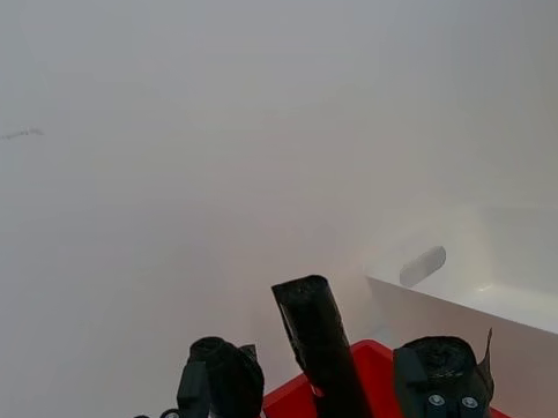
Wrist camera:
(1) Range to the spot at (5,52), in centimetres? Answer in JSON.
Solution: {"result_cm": 37.4}
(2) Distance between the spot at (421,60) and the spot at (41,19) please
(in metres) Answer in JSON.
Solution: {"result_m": 0.419}
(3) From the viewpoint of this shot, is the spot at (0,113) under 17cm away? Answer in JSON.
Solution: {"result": false}
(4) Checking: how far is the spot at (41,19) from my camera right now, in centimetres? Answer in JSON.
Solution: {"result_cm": 38.3}
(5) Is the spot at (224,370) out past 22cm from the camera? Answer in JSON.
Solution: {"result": true}
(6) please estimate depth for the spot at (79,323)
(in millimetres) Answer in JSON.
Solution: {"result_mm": 419}
